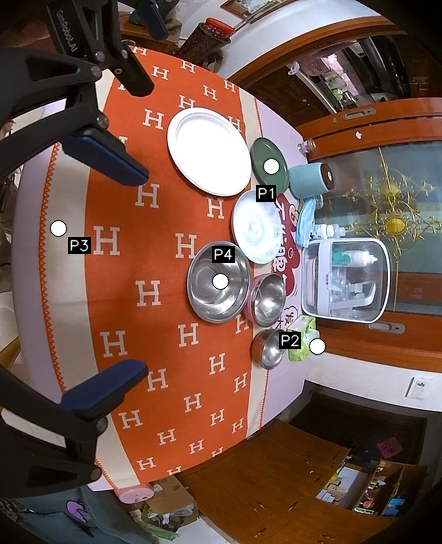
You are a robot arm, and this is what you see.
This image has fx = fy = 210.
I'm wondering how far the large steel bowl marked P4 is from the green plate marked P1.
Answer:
15.2 inches
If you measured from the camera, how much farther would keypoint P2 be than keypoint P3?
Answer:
13.2 inches
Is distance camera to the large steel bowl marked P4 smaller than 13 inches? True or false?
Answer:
false
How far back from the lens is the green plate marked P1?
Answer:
21.2 inches
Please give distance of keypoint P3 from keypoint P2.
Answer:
29.5 inches
